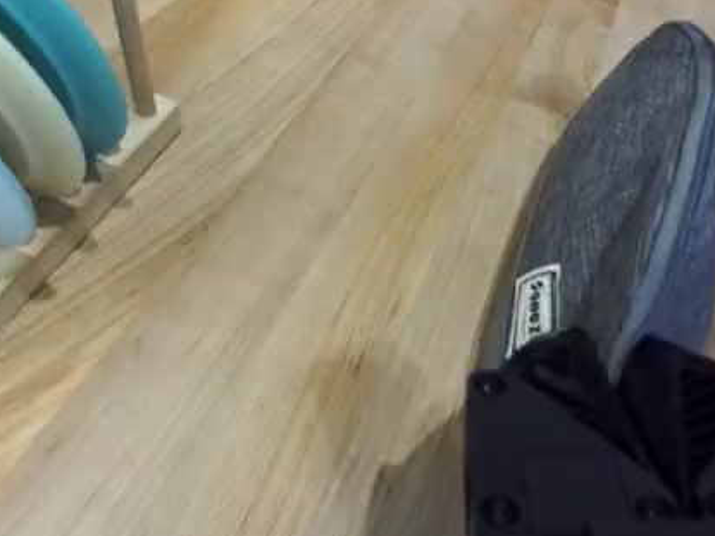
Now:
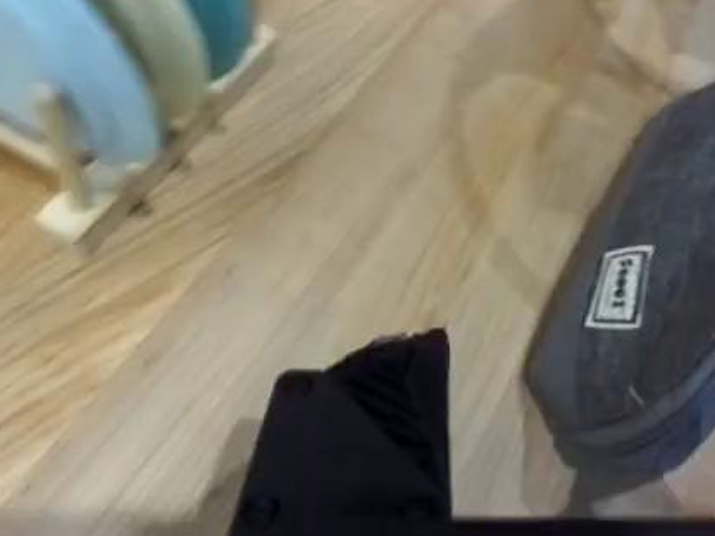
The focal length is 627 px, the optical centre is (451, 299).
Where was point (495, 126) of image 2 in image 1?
[414, 163]
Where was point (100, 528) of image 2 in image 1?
out of view
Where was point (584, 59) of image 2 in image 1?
[502, 88]
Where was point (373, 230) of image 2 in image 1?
[292, 280]
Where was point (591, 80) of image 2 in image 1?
[511, 107]
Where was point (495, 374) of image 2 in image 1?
[435, 411]
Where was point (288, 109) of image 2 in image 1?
[196, 174]
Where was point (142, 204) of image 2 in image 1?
[43, 286]
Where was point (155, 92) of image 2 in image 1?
[28, 168]
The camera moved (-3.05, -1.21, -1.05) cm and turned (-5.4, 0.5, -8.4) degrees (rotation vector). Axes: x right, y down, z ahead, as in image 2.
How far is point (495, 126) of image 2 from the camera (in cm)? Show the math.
In image 1: (414, 163)
Lens distortion: small
With the camera's turn undone = (414, 163) rotated by (5.4, -0.5, 8.4) degrees = (433, 95)
Disparity in x = 433 - 495 = -62 px
Pixels from centre = 433 - 451 = -18 px
Depth = (focal length * move right - pixels from centre * move ahead) / disparity = (627 * (-3.05) - (-18) * (-1.05)) / (-62) = (-1912.35 - 18.9) / (-62) = -1931.25 / (-62) = 31.1 cm
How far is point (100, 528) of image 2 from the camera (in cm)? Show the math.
In image 1: out of view, so can't triangulate
Depth by eye: about 18.9 cm
